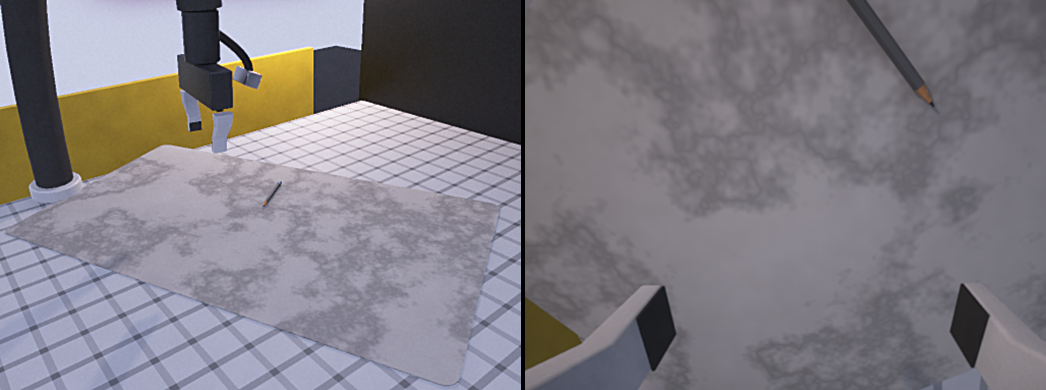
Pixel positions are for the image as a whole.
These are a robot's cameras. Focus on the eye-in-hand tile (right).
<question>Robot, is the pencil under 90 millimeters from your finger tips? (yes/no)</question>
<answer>No.</answer>
